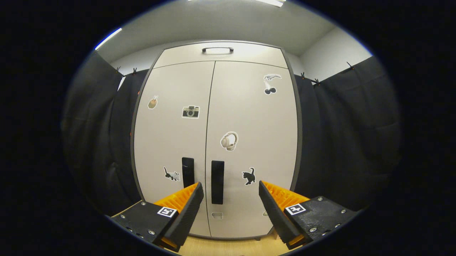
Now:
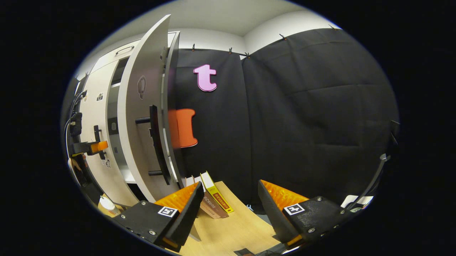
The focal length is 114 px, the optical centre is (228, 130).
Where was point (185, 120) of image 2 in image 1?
hidden
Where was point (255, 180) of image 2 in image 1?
hidden
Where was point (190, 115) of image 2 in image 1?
hidden
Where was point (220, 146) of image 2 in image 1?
hidden
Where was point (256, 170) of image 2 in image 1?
hidden
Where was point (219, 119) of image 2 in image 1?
hidden
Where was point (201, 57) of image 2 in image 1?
hidden
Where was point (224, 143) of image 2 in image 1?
hidden
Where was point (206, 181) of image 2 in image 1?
hidden
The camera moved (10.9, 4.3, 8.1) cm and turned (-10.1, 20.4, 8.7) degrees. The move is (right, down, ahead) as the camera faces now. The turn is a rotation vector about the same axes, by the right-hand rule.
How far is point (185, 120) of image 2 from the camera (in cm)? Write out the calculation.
Match in image 1: hidden, so can't triangulate
Depth ~ 70.5 cm
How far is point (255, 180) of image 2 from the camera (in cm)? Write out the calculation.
Match in image 1: hidden, so can't triangulate
Depth ~ 94.2 cm
